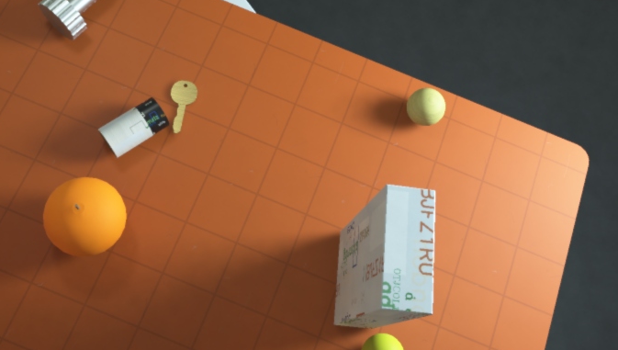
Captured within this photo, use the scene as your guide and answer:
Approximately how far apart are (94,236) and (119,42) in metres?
0.225

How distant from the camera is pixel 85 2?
2.120 ft

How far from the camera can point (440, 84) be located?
1.745 metres

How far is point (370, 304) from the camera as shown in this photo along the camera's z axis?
1.585 ft

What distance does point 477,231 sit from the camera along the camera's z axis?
0.670 meters

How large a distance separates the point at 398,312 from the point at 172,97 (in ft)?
1.094

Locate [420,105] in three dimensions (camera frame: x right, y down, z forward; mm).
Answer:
(114, -71, 662)

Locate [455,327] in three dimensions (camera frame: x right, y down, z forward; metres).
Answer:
(0.143, 0.149, 0.639)

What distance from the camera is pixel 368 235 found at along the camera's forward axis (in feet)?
1.698

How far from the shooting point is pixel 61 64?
25.78 inches

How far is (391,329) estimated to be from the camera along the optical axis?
629mm

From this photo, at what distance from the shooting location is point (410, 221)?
473 mm

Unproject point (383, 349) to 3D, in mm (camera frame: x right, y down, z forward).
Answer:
(66, 156, 584)

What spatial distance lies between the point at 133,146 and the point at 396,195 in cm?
28.1

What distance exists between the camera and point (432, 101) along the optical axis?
0.660m
